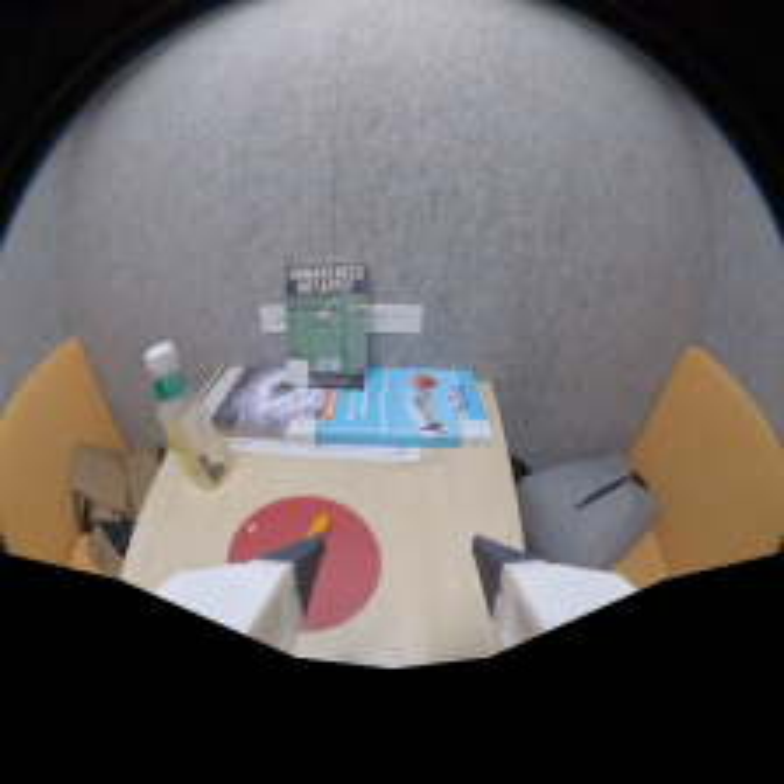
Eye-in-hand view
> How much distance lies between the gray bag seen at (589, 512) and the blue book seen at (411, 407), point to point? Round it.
about 40 cm
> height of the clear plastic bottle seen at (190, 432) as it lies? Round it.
about 20 cm
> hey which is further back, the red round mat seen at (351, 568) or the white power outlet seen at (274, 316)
the white power outlet
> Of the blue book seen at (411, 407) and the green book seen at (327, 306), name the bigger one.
the blue book
